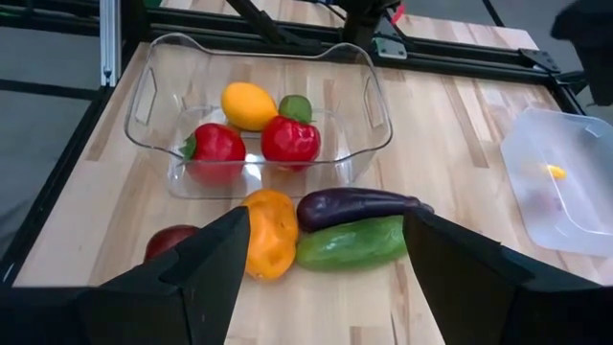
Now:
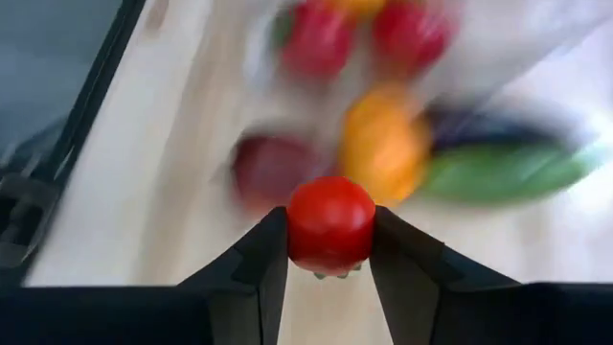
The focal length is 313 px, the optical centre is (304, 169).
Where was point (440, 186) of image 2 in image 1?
[312, 258]
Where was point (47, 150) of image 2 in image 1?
out of view
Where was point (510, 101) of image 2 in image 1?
[374, 184]
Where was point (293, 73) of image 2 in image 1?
[201, 184]
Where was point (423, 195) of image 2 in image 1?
[307, 267]
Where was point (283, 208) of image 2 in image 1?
on the gripper
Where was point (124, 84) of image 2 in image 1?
[67, 205]
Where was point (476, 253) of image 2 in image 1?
[351, 309]
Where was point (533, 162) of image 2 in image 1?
[379, 231]
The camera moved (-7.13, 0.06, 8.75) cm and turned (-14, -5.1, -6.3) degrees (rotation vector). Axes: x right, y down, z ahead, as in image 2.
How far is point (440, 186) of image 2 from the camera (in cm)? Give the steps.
Match in image 1: (312, 258)
Lens distortion: small
Without the rotation = (312, 258) rotated by (14, 5.1, 6.3) degrees = (334, 181)
Parallax in x = 334 - 440 = -106 px
Pixels from centre = 334 - 304 = 30 px
Depth = (focal length * move right - pixels from centre * move ahead) / parallax = (313 * (-7.13) - 30 * 8.75) / (-106) = (-2231.69 - 262.5) / (-106) = -2494.19 / (-106) = 23.5 cm
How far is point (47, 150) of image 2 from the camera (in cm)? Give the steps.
Match in image 1: out of view, so can't triangulate
Depth by eye: about 23.9 cm
